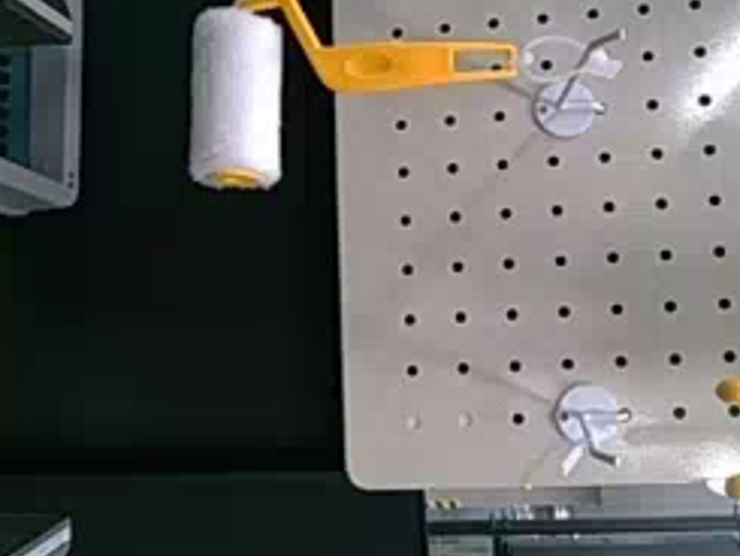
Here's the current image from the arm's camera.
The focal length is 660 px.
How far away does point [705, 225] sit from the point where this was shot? 35.7 centimeters.
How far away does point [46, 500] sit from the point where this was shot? 42.4 centimeters.
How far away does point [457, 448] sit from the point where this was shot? 36.3 centimeters.
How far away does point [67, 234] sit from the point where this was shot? 43.7 centimeters.
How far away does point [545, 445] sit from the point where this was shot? 35.6 centimeters.
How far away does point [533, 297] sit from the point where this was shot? 36.6 centimeters.
